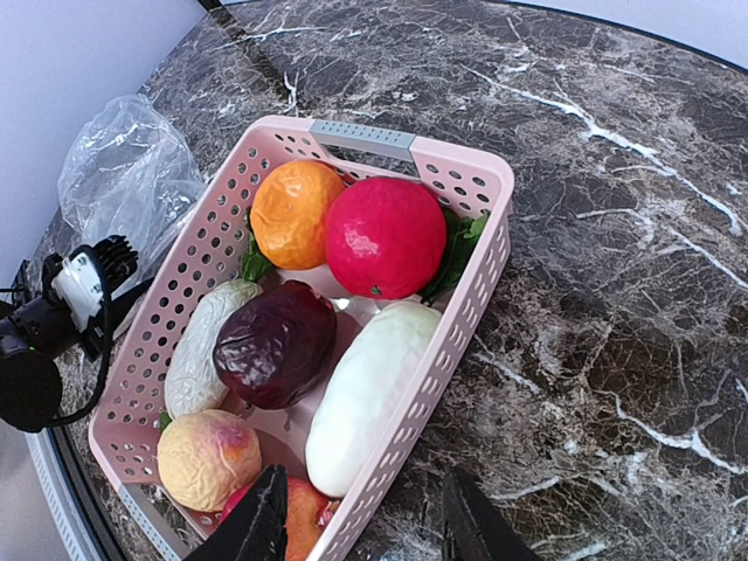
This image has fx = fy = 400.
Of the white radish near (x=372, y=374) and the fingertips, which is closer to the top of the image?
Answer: the white radish near (x=372, y=374)
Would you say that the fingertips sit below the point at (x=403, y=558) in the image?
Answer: no
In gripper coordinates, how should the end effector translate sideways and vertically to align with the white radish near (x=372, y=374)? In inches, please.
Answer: right: 0.2 in, down: 1.9 in
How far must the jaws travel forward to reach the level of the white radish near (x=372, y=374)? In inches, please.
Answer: 4.2 in
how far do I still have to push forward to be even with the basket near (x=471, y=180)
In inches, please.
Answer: 5.9 in
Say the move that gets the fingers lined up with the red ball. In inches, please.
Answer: right: 0.5 in, up: 0.6 in
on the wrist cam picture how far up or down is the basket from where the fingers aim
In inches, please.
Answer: up: 1.8 in
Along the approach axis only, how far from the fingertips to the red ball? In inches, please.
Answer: 5.6 in
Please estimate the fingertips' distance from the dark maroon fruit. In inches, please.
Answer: 6.0 in
